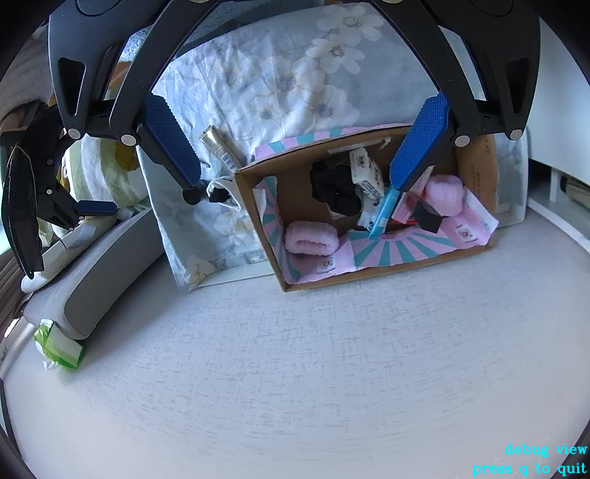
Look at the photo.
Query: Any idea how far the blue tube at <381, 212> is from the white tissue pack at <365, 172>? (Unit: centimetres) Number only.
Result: 7.1
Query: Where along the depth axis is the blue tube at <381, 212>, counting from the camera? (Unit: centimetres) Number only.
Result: 29.5
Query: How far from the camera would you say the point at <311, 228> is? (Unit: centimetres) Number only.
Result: 33.0
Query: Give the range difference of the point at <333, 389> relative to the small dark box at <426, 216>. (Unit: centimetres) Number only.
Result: -4.2
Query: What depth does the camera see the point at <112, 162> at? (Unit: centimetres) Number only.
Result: 42.2
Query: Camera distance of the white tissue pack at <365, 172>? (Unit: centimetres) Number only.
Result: 25.0
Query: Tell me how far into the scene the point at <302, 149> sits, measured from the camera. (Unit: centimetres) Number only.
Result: 22.8
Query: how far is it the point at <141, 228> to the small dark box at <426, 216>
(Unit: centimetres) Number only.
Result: 60.7
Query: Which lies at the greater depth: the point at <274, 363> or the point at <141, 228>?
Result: point at <141, 228>
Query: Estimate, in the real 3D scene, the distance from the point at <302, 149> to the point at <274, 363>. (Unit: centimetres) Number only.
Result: 23.0
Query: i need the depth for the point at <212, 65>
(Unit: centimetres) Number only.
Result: 23.0
